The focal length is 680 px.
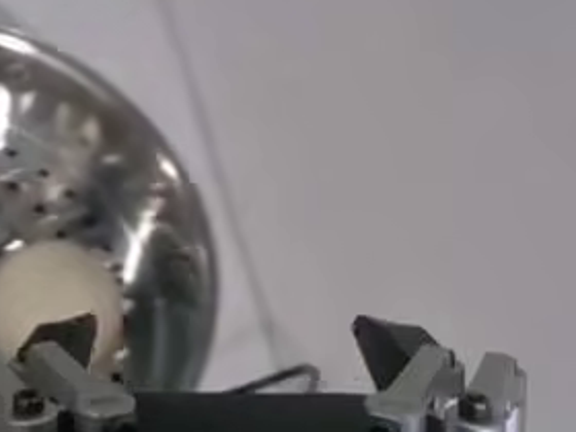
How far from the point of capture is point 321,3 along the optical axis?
0.591m

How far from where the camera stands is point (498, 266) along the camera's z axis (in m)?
0.429

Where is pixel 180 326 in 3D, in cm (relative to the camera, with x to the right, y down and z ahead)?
(-5.6, 5.5, 34.2)

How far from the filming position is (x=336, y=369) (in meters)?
0.556

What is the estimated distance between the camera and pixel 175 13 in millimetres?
858

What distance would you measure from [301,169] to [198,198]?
0.791ft

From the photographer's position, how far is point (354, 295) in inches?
21.23

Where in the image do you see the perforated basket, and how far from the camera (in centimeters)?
(151, 212), 39.4 centimeters

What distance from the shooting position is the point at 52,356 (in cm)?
16.4

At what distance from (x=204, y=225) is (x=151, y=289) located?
0.181 ft

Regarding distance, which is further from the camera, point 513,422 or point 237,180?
point 237,180

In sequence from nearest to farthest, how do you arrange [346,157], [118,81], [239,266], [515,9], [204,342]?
[204,342]
[515,9]
[346,157]
[239,266]
[118,81]

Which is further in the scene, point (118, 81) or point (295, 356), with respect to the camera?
point (118, 81)

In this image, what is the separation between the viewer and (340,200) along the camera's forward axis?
22.12 inches

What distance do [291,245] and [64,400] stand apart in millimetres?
471

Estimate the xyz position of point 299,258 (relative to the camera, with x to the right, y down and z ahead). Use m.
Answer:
(0.008, 0.036, 0.607)

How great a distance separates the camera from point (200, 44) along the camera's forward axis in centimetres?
79.6

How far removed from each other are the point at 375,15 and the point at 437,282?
0.697 ft
